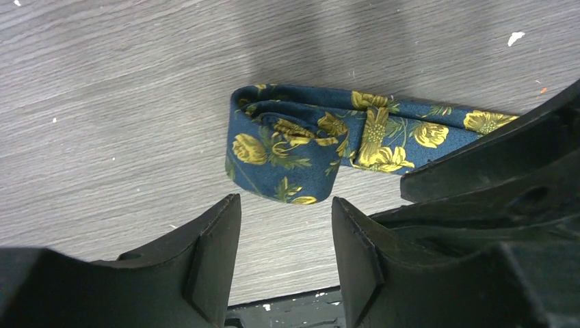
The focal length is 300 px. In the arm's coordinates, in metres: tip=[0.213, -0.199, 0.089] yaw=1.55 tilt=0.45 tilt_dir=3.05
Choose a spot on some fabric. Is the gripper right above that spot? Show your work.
Fabric: pixel (305, 130)
Going straight down, the gripper lands at: (284, 181)
Error right in the image ≈ 0.012 m
Error up in the image ≈ 0.026 m
Image right, in the arm's axes = (cos(yaw), sin(yaw)) = (cos(1.55), sin(1.55)) = (0.021, 1.000)
Image up, in the arm's axes = (-sin(yaw), cos(yaw)) = (-1.000, 0.021)
Move = error right · image right + error up · image up = 0.012 · (0.021, 1.000) + 0.026 · (-1.000, 0.021) = (-0.026, 0.013) m
New position = tip + move = (0.213, -0.199) + (-0.026, 0.013) = (0.187, -0.186) m
Length of the move = √((-0.026)² + 0.013²) = 0.029 m
Lined up (within 0.02 m)? 0.029 ≥ 0.02, so no
